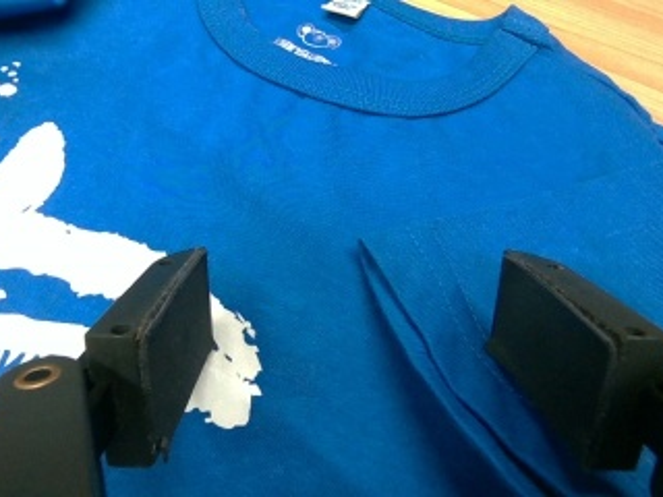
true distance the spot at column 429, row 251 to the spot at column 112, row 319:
2.7 in
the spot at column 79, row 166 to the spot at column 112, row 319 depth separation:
1.9 in
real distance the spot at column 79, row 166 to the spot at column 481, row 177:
4.3 in
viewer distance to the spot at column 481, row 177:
5.0 in
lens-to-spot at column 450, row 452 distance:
3.3 in
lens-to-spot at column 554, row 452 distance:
3.2 in
